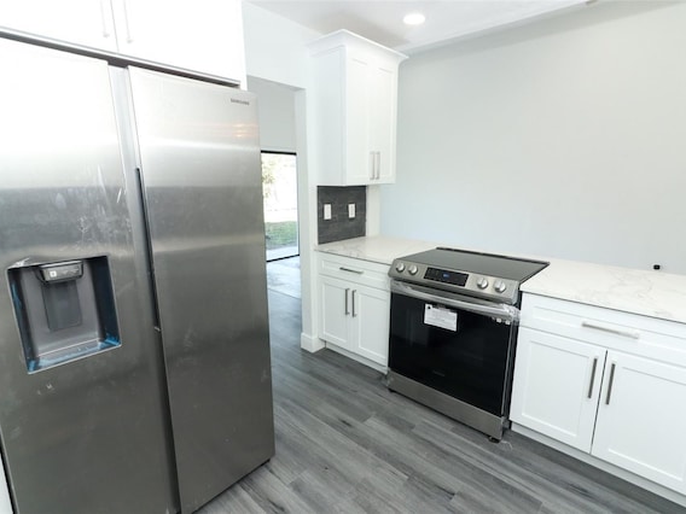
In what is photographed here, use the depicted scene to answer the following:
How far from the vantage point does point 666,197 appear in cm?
304

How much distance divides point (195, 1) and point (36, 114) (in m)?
0.72

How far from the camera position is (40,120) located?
3.44ft

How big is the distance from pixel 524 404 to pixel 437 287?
81cm

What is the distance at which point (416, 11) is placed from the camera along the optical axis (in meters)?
2.47

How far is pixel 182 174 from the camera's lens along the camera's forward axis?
1359mm

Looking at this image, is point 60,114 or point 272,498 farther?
point 272,498

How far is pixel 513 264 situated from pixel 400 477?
1422 mm

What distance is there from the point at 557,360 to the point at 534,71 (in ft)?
10.0

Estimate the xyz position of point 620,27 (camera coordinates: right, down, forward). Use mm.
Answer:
(2380, -1973, 3039)

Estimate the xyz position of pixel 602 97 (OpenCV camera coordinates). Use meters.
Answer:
(2.36, -1.46, 3.23)

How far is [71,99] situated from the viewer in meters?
1.10

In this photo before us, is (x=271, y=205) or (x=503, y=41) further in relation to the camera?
(x=271, y=205)

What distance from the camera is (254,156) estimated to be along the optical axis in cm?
156

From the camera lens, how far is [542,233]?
3.77 metres

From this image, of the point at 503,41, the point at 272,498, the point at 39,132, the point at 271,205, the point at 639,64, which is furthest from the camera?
the point at 271,205

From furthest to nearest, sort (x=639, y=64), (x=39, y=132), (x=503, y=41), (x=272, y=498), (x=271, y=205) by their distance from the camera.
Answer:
(x=271, y=205) > (x=503, y=41) > (x=639, y=64) > (x=272, y=498) > (x=39, y=132)

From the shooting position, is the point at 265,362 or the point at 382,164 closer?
the point at 265,362

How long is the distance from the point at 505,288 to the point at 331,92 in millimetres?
1852

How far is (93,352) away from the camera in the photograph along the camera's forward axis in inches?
49.5

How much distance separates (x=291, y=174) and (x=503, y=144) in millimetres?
3744

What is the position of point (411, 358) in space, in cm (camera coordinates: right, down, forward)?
(46, 69, 242)

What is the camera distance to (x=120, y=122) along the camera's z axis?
1.22 metres
